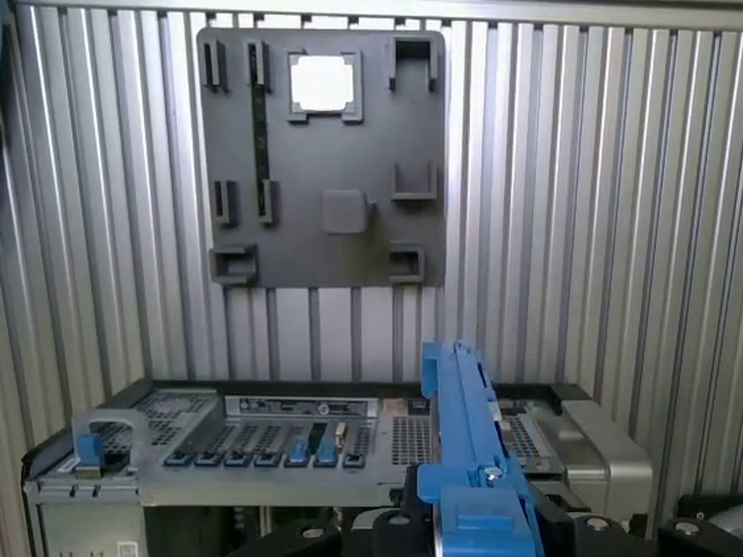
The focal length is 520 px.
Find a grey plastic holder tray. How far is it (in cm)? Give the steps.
Location: (323, 122)
Edge pixels: (321, 31), (323, 287)
Size in the image = sqrt((323 - 321)^2 + (287 - 31)^2) = 256 px
Physical size ≈ 21.8 cm
Distance from the camera = focal length * physical size / size in the image = 520 * 21.8 / 256 = 44.3 cm
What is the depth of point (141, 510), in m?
0.340
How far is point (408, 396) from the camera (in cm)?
48.7
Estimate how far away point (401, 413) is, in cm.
45.6
